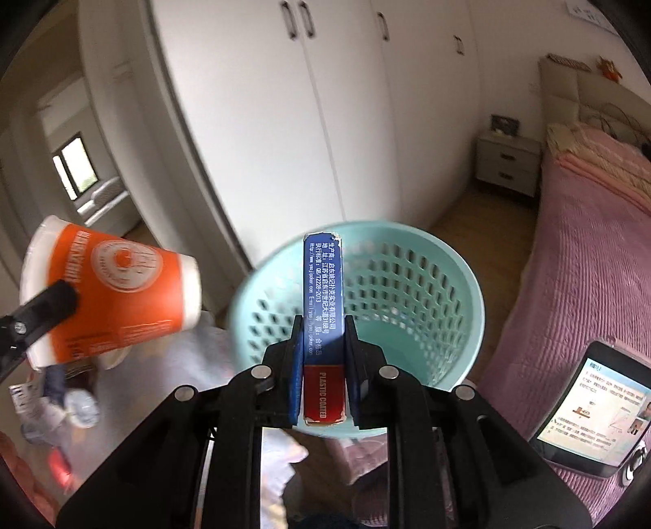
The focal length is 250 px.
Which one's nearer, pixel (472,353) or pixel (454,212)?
Pixel (472,353).
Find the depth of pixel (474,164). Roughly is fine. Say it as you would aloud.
Sixty-three inches.
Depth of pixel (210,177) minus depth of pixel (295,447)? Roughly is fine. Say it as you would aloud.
Eight inches.
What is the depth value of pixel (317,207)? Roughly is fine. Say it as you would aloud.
Twenty-nine inches.
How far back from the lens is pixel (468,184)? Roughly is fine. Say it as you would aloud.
Sixty-four inches.
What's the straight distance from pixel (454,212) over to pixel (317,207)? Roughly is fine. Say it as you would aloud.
Forty-five inches.
